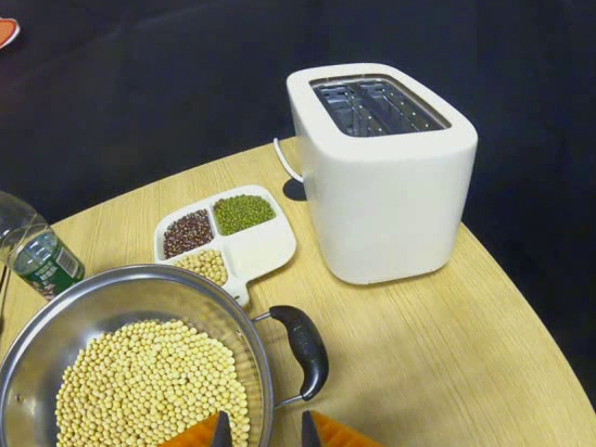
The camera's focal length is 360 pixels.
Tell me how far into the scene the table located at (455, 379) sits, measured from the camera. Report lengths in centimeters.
19.9 centimeters.
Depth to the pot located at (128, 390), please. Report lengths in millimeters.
214 millimeters.
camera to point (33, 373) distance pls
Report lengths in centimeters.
20.1 centimeters.
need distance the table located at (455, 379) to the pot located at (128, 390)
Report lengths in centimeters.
24.2 centimeters.
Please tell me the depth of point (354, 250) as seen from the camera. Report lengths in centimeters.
23.8 centimeters.
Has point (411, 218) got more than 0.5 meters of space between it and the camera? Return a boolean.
False
